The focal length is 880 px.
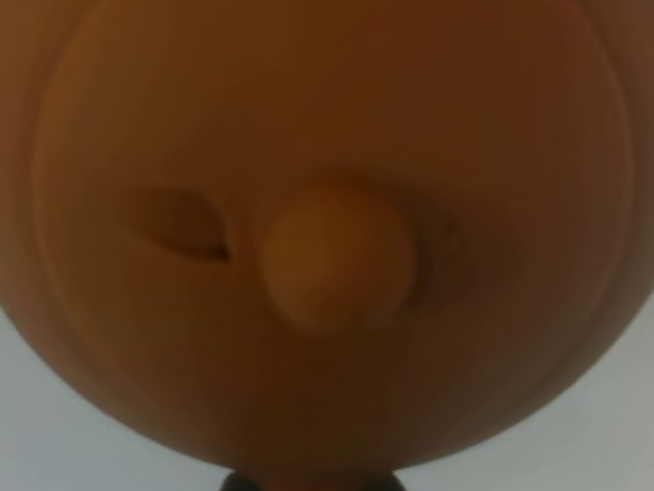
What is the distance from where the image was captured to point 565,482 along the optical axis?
10.05 inches

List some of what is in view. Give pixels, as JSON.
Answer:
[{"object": "brown teapot", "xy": [326, 198]}]

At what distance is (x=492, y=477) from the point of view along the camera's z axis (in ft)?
0.83

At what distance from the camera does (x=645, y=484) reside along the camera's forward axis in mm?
257

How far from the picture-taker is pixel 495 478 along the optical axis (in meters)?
0.25
